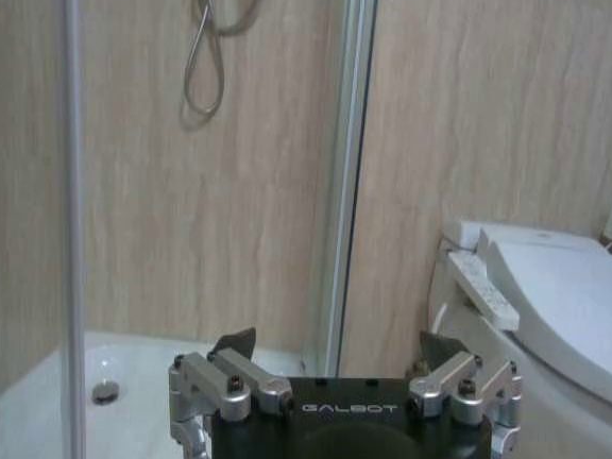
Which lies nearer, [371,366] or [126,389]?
[126,389]

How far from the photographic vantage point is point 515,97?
4.030ft

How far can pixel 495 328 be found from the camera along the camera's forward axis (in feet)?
2.611

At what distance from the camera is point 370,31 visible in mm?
772

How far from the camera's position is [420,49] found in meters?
1.190

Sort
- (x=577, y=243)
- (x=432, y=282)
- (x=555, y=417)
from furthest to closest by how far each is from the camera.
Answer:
(x=432, y=282)
(x=577, y=243)
(x=555, y=417)

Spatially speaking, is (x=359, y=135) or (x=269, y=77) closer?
(x=359, y=135)

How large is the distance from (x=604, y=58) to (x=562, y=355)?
101.7 cm

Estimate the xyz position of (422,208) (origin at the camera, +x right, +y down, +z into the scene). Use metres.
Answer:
(0.432, -0.059, 1.258)

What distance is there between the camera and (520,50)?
1.209m

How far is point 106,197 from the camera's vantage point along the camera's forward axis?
3.904 feet

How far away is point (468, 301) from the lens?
0.995m

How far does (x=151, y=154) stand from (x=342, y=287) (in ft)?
2.459

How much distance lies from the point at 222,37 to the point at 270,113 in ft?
0.775

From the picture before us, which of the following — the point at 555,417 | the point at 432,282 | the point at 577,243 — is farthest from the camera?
the point at 432,282

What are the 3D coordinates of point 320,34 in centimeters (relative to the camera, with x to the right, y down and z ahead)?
(5.2, -49.4, 116.0)

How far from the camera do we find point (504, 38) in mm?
1201

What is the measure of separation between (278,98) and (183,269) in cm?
55.6

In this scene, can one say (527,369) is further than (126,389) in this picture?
No

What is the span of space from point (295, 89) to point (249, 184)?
0.952ft

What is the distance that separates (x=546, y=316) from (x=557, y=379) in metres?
0.104

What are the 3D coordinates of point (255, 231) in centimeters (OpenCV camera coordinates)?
(-17.3, 0.2, 122.8)

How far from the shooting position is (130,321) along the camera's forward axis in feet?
4.096
